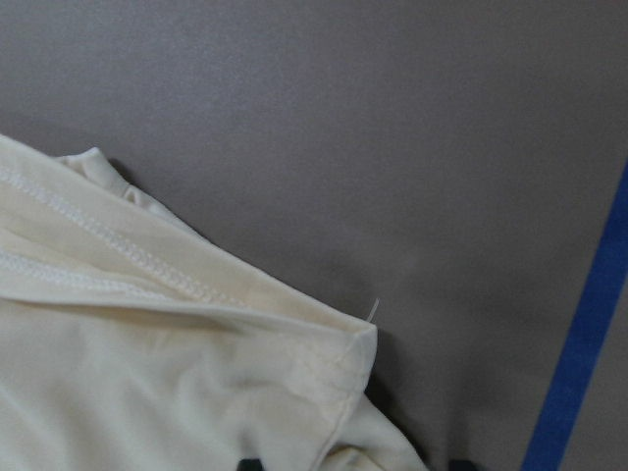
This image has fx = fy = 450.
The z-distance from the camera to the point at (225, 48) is 174 mm.
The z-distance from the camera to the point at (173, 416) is 165 mm.
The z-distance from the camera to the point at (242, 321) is 160 mm.
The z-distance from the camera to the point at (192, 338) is 165 mm.
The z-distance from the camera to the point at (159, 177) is 180 mm.
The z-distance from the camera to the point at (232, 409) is 159 mm.
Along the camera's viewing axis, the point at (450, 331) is 153 mm out.
